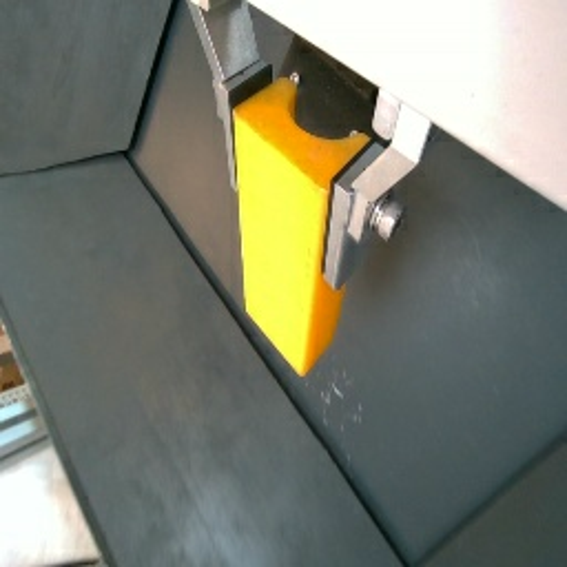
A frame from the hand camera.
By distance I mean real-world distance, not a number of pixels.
The vector from pixel (532, 315) to pixel (215, 29) has a length of 10.2 inches.
The vector from pixel (490, 244) to pixel (167, 291) has a length of 12.9 inches.
The vector from pixel (417, 495) to pixel (213, 450) has a length of 7.6 inches.
Ranking pixel (215, 29) and pixel (417, 495) by depth, the farther comes out as pixel (417, 495).
Pixel (490, 244) lies at roughly 10.2 inches from the camera.
The range from the camera to pixel (532, 315) is 9.8 inches.
Out of pixel (213, 450) and pixel (167, 291), closest to the camera is pixel (213, 450).
The distance from the camera to pixel (191, 490) is 13.2 inches.
